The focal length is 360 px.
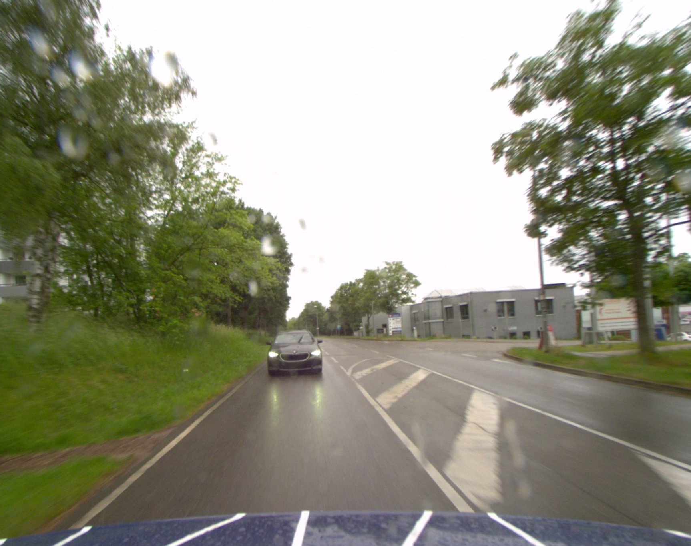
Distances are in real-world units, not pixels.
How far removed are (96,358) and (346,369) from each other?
8.03m

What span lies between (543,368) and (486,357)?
3.87 metres

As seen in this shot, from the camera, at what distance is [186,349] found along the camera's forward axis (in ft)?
53.2

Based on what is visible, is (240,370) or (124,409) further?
(240,370)

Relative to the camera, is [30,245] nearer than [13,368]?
No

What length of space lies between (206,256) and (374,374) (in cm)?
1404

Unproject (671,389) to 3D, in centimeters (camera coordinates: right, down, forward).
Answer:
(646, 239, 778)

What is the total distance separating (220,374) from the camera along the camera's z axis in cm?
1232

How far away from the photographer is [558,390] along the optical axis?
855 centimetres

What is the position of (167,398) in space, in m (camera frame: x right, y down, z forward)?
(-4.08, 2.84, 7.58)

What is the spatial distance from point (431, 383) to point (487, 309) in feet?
119

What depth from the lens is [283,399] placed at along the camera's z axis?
8.17 meters

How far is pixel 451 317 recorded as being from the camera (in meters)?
50.6

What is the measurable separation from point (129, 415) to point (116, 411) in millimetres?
303

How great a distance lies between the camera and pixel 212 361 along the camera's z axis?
1602 cm

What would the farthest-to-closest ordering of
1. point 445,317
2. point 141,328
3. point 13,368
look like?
point 445,317 → point 141,328 → point 13,368

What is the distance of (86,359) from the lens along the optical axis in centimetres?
885

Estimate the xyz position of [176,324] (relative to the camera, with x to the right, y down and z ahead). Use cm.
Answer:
(-713, 213, 1445)

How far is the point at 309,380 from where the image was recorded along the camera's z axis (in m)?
11.2

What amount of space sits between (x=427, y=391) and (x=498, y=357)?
8369 millimetres

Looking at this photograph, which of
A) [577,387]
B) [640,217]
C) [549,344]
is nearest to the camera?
[577,387]

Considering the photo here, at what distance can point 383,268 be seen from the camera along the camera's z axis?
4011cm

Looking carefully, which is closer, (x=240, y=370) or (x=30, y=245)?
(x=30, y=245)
